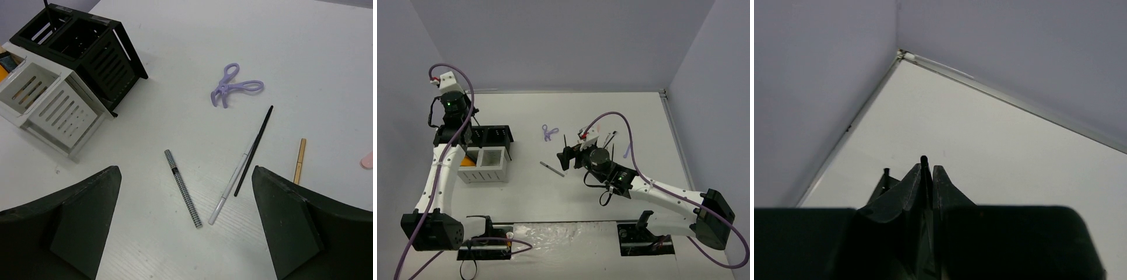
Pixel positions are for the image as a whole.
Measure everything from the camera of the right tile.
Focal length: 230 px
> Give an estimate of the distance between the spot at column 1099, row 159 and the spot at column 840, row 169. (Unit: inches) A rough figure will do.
Approximately 22 in.
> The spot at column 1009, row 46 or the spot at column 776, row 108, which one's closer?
The spot at column 776, row 108.
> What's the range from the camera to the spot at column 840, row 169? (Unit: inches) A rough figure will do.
Approximately 17 in.
